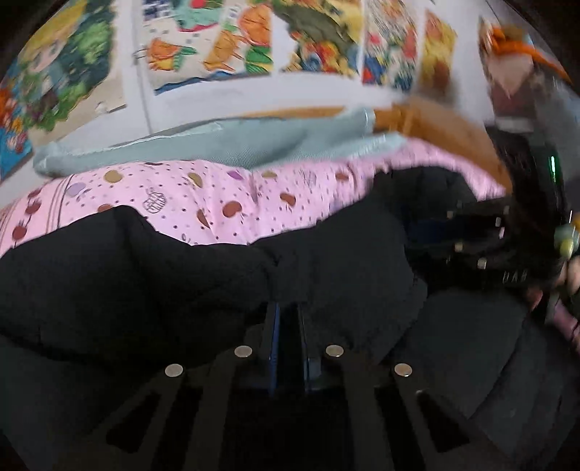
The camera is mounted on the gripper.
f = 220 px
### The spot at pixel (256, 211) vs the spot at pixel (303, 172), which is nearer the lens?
spot at pixel (256, 211)

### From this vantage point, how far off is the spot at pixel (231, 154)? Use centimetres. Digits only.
34.3

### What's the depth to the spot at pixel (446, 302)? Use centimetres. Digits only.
12.7

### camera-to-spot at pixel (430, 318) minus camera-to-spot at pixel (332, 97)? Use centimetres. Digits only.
-37.0

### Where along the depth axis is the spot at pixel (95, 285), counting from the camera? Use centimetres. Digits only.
7.3

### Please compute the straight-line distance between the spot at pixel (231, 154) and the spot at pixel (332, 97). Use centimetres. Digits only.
36.1

